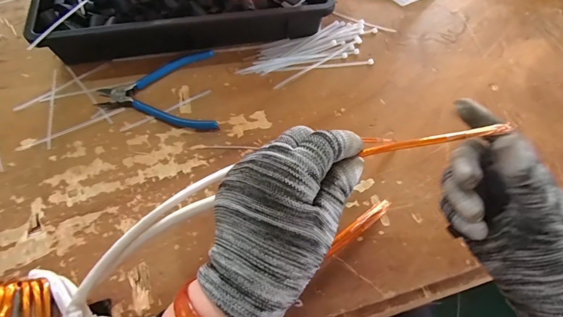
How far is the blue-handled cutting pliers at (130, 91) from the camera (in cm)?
41.6
